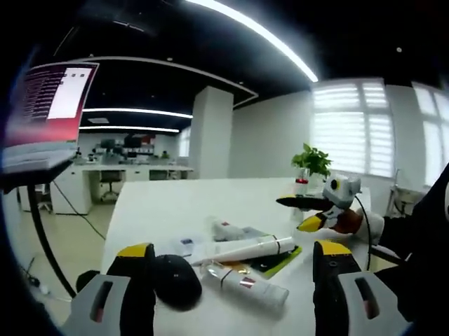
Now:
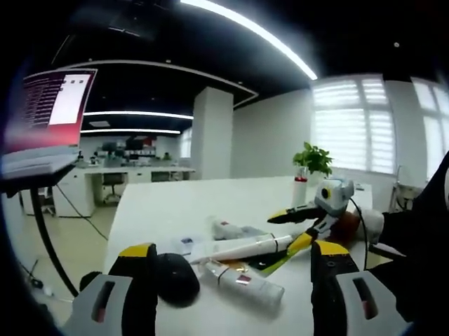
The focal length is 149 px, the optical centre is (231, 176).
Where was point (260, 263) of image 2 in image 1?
[262, 265]
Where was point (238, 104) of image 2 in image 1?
[238, 104]
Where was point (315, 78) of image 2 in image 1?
[316, 80]
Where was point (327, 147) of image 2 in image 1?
[326, 149]
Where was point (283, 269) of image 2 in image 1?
[285, 270]
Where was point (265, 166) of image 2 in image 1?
[263, 167]
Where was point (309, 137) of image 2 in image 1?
[308, 139]
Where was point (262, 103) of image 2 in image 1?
[262, 104]
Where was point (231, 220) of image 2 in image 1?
[231, 221]
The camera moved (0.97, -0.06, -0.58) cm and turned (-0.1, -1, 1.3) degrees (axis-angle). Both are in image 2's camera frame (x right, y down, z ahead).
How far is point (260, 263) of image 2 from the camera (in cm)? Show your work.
In image 1: (262, 265)
Lens distortion: too large to triangulate
Depth by eye ≈ 21.9 cm
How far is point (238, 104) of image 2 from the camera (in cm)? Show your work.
In image 1: (238, 104)
Lens distortion: too large to triangulate
Depth by eye ≈ 383.2 cm
